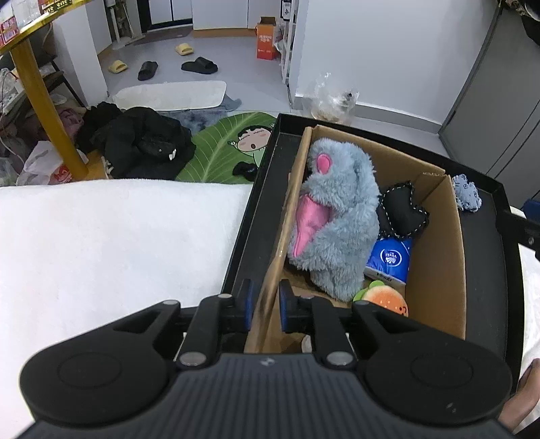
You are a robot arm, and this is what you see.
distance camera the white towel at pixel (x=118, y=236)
10.2 inches.

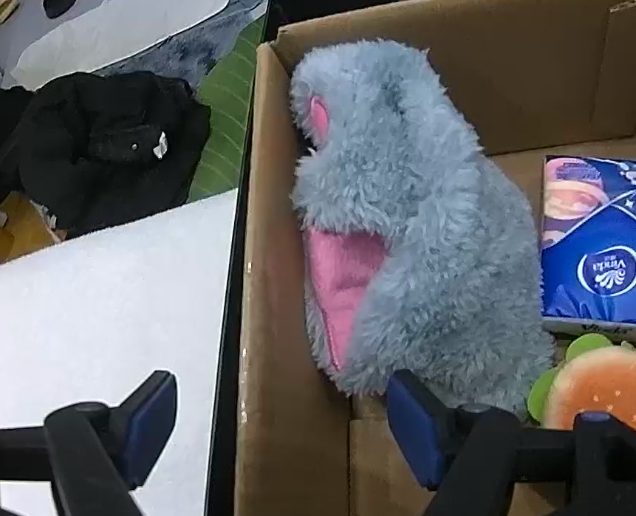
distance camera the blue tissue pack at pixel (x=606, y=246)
7.1 inches.

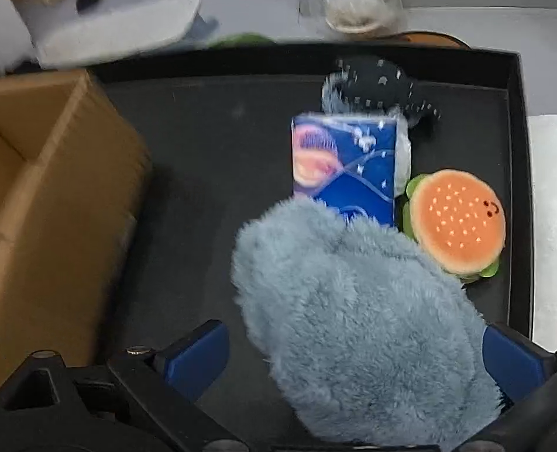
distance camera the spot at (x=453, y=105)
10.4 inches.

